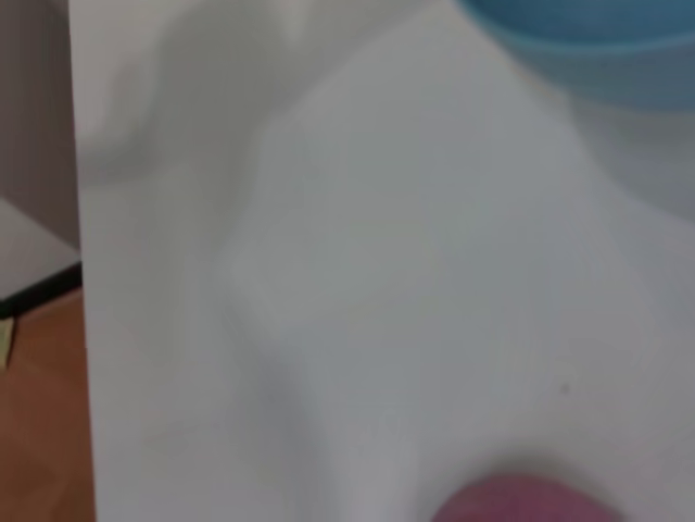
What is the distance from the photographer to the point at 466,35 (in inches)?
14.17

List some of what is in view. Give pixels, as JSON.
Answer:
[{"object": "blue bowl", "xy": [592, 33]}, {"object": "peach", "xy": [520, 501]}]
